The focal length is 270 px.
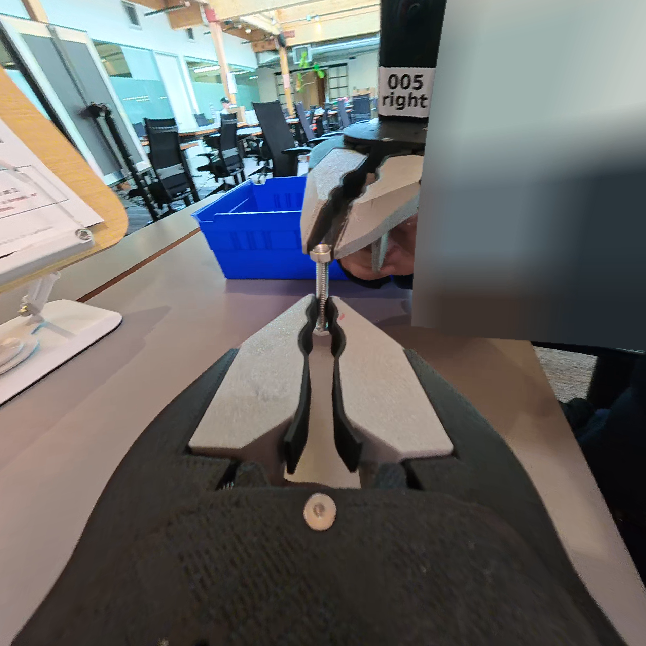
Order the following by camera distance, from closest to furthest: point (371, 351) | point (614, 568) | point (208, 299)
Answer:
point (371, 351), point (614, 568), point (208, 299)

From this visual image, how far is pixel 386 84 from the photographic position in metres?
0.190

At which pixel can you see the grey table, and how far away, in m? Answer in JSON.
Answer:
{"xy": [168, 335], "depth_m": 0.326}

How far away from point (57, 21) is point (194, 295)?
7466mm

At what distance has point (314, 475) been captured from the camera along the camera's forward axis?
0.188 m

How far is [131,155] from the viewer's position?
2.483ft

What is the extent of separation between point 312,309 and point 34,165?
35.2cm

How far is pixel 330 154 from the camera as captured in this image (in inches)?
6.80

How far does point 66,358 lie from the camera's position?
301 mm

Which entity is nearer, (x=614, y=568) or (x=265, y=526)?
(x=265, y=526)

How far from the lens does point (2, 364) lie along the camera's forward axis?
29.4 centimetres

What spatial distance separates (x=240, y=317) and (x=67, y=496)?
0.212 m

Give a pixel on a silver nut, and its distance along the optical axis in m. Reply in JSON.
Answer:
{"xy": [321, 257], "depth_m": 0.121}

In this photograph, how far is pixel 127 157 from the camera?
742 mm

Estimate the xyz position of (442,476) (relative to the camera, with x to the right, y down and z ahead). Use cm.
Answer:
(2.6, 3.4, 5.9)

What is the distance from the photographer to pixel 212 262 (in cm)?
48.0

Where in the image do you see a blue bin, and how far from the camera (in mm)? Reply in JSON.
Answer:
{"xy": [251, 237], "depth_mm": 364}

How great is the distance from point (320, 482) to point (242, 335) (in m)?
0.185

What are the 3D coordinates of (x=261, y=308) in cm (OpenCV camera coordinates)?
(-8.0, -1.9, 35.4)

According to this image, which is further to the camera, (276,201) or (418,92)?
(276,201)

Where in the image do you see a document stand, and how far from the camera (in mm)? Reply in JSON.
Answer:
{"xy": [35, 216], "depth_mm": 255}
